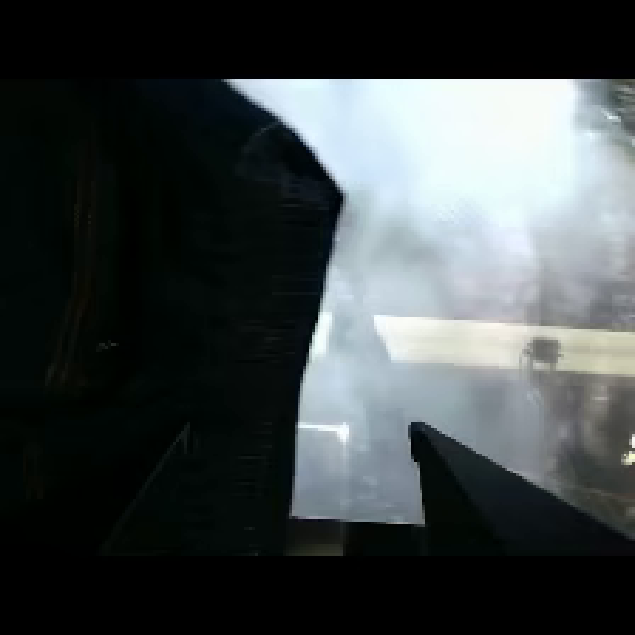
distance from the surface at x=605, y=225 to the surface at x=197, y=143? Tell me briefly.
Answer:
I get 0.181 metres.
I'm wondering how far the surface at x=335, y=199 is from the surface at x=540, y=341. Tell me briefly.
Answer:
~0.113 metres
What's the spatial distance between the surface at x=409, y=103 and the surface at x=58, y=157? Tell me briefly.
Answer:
It's about 0.158 metres.
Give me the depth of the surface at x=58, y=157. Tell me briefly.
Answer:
Looks like 0.307 metres.
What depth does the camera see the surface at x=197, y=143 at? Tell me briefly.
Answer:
The camera is 0.296 metres from the surface at x=197, y=143.
